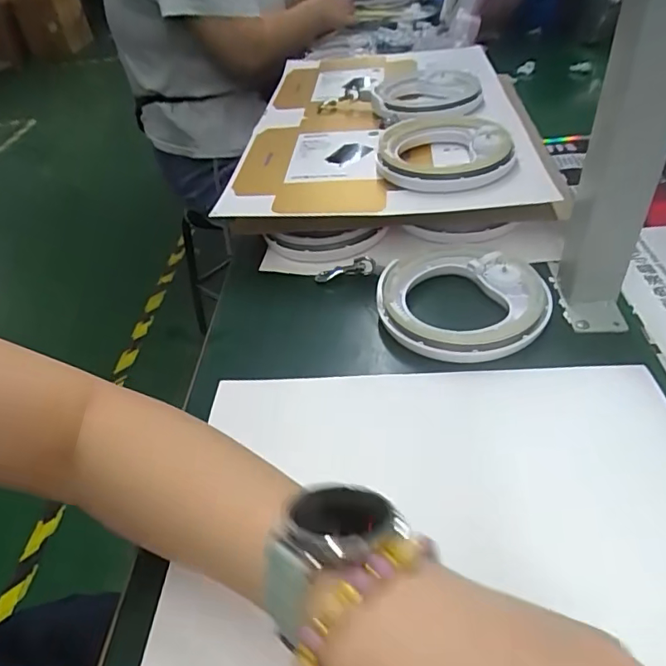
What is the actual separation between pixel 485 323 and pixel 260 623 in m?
0.250

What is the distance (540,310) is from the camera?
37.9cm

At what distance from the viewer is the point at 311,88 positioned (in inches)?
32.51

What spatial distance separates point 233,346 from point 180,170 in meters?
0.842

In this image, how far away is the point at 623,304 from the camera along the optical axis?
1.342ft

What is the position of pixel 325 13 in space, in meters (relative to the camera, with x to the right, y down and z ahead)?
(-0.016, -0.632, 1.018)

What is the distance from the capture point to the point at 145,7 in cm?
90.2

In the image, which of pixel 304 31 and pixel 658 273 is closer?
pixel 658 273

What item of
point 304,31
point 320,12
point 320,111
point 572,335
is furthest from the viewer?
point 304,31

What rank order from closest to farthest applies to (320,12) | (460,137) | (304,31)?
1. (460,137)
2. (320,12)
3. (304,31)

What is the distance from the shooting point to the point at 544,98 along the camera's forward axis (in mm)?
894

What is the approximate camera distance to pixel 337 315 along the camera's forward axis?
1.462 feet

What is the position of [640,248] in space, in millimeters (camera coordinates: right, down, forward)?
(276, -76, 461)

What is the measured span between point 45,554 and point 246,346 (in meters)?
1.045

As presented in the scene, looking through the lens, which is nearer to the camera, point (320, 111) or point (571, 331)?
point (571, 331)

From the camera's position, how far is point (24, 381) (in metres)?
0.243

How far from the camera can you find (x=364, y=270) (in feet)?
1.526

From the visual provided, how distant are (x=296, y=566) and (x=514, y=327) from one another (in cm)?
26.1

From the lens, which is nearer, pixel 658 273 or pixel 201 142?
pixel 658 273

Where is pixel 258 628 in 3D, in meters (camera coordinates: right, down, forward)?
(-0.037, 0.146, 0.254)

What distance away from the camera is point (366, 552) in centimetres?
16.6

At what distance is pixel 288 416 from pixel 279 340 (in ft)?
0.223

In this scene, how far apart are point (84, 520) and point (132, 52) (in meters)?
0.992
